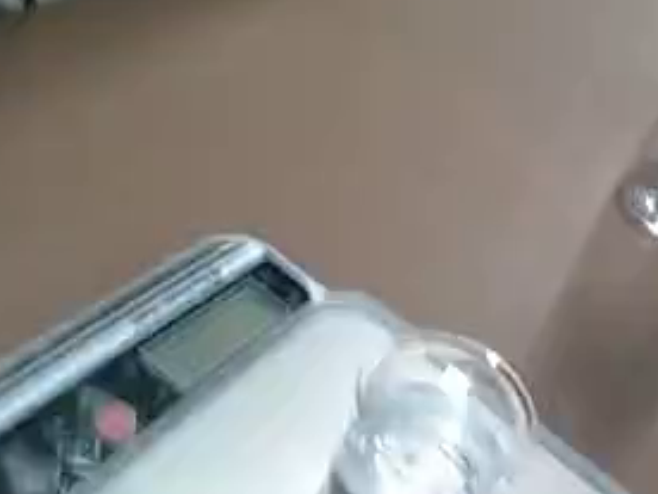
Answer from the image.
Operator: Give me the range from the camera to the spot at (358, 15). (Unit: centimetres) Tell me briefly.
Robot: The depth is 54.2 cm.
Operator: Please report the distance between the lens and the spot at (585, 287). (Unit: centimetres) Tell me briefly.
Robot: I'd say 43.4 cm.
Operator: Which of these two is further from the camera: the spot at (39, 137), the spot at (189, 53)? Tell me briefly.
Robot: The spot at (189, 53), I'd say.
Operator: is the spot at (439, 211) closer than 60 cm to the camera
Robot: yes
